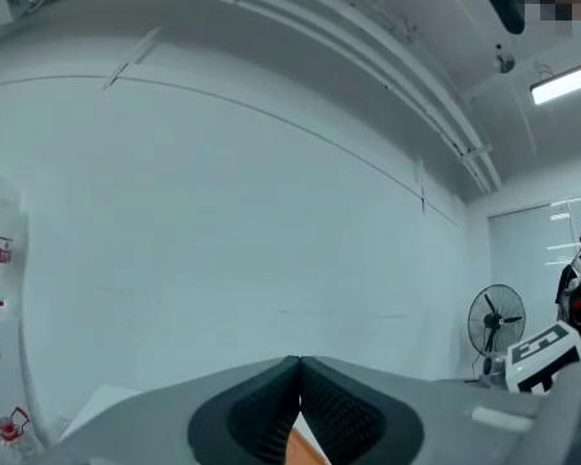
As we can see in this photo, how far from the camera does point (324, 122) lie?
1327 millimetres

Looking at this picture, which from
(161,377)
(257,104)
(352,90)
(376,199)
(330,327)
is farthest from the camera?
(352,90)

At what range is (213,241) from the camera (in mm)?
832

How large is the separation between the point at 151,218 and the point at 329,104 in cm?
146.6

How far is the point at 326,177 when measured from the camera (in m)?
1.196

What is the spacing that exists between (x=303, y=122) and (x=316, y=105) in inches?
10.27

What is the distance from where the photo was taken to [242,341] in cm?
76.6

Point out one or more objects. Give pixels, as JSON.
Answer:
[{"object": "fan", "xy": [497, 324]}]

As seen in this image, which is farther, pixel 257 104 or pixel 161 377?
pixel 257 104

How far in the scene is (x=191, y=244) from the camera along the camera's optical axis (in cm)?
79.2

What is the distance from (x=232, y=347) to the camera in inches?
29.21

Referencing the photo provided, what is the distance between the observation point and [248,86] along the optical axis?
1133 millimetres

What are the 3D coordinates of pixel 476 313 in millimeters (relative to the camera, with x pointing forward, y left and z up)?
(1448, -2015, -793)

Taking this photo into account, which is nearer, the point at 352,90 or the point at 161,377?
the point at 161,377

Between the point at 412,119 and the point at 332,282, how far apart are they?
2.473m

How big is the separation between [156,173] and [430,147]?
2908 millimetres

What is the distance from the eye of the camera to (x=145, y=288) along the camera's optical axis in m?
0.668

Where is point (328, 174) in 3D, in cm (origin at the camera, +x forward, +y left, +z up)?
(120.7, -23.5, 36.8)
